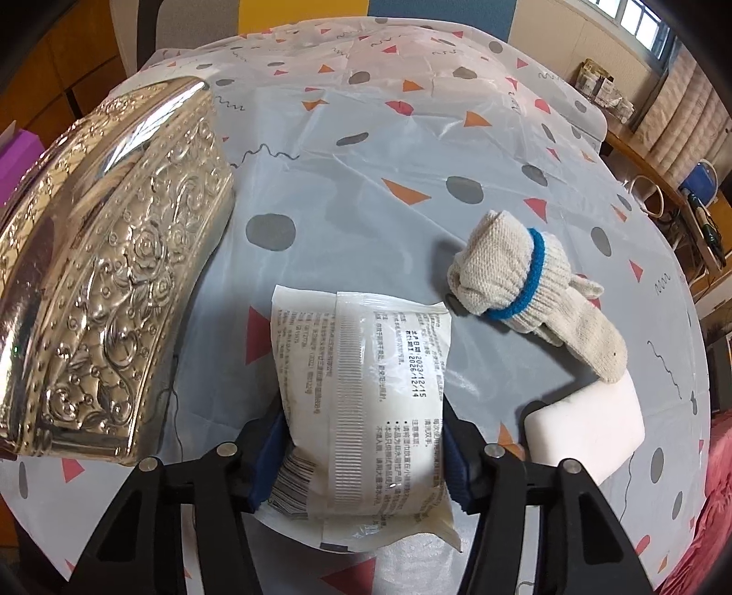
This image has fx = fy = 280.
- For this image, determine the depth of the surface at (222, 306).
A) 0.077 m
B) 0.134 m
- B) 0.134 m
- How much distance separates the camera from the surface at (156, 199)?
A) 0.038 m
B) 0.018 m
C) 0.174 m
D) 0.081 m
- D) 0.081 m
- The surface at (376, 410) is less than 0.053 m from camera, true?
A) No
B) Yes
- A) No
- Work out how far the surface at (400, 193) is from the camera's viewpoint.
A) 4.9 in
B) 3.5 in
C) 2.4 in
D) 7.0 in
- D) 7.0 in
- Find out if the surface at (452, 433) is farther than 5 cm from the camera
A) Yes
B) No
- A) Yes
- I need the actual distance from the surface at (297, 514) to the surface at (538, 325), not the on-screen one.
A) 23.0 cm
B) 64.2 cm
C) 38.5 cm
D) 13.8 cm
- D) 13.8 cm
